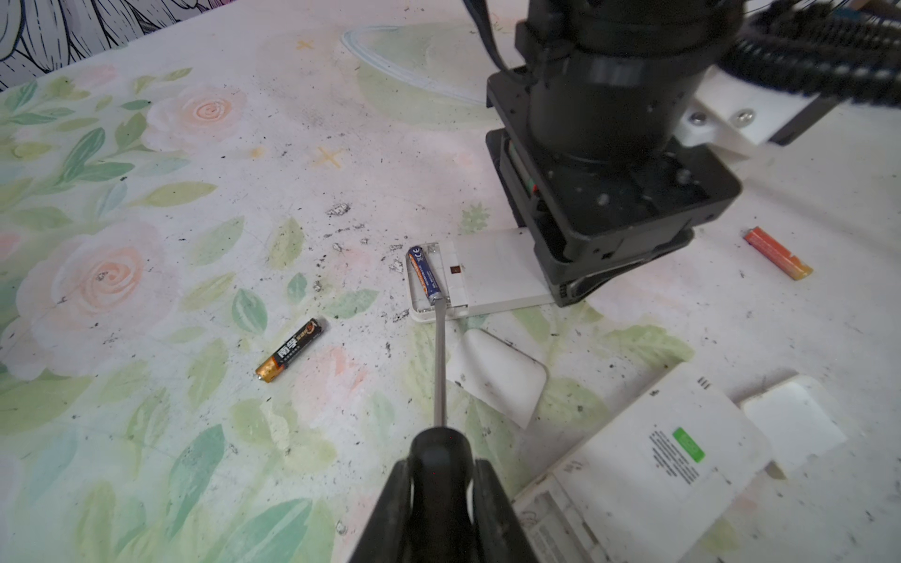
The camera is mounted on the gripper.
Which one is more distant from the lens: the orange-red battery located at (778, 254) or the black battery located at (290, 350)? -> The orange-red battery.
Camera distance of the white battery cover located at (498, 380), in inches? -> 7.0 inches.
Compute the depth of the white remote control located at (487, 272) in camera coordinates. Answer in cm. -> 20.4 centimeters.
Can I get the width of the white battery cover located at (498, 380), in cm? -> 3.6 centimeters.
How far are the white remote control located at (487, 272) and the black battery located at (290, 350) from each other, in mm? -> 128 millimeters.
